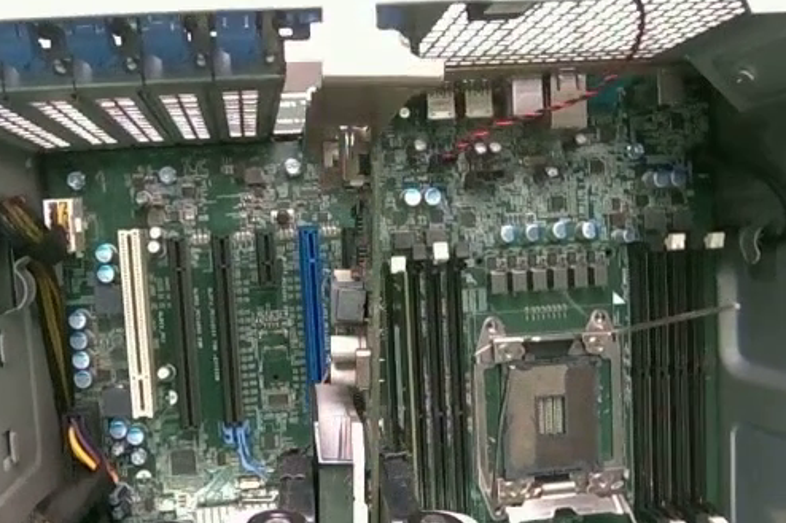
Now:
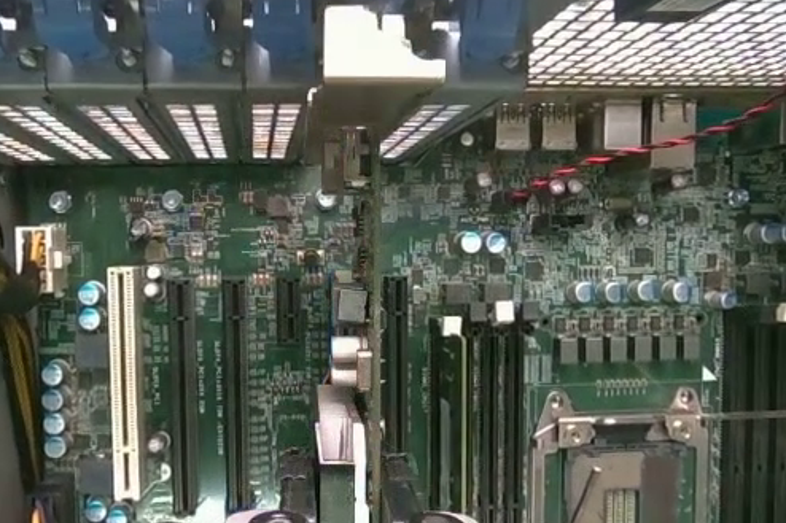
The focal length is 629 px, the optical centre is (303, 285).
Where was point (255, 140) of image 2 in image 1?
[229, 121]
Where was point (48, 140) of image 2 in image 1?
[69, 128]
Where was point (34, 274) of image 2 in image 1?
[62, 235]
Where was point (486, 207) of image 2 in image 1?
[424, 168]
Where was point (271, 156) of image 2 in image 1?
[245, 134]
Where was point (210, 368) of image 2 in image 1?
[205, 310]
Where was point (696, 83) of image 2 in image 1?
[581, 58]
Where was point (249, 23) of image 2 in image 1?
[214, 34]
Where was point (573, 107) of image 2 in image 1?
[489, 82]
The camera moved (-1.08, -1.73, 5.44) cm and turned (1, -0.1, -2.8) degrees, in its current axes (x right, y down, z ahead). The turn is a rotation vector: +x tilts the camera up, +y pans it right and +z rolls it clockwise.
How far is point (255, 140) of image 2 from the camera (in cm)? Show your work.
Match in image 1: (229, 121)
Lens distortion: small
Without the rotation = (229, 121) rotated by (-1, 0.1, 2.8) degrees = (238, 129)
Shift in x = 238 − 255 = -17 px
Pixels from centre = 238 − 303 = -65 px
Depth = (focal length × move right − pixels from centre × move ahead) ÷ shift = (629 × (-1.08) − (-65) × 5.44) ÷ (-17) = (-679.32 − (-353.6)) ÷ (-17) = -325.72 ÷ (-17) = 19.2 cm
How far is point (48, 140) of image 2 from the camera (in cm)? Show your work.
Match in image 1: (69, 128)
Lens distortion: small
Without the rotation = (69, 128) rotated by (-1, 0.1, 2.8) degrees = (79, 129)
Shift in x = 79 − 48 = 31 px
Pixels from centre = 79 − 303 = -224 px
Depth = (focal length × move right − pixels from centre × move ahead) ÷ shift = (629 × (-1.08) − (-224) × 5.44) ÷ 31 = (-679.32 − (-1218.56)) ÷ 31 = 539.24 ÷ 31 = 17.4 cm
